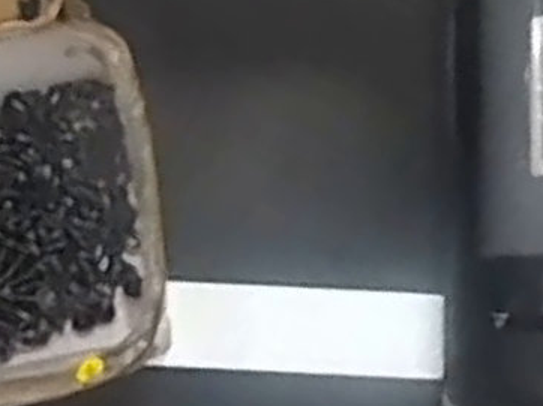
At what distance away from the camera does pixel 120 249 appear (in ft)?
1.540

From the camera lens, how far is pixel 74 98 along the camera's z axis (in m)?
0.475

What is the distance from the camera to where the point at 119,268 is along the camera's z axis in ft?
1.536

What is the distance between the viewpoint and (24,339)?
0.462m

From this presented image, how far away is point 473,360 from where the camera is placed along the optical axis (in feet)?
1.706

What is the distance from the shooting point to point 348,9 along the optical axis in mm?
510

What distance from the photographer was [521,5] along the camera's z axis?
0.503 meters
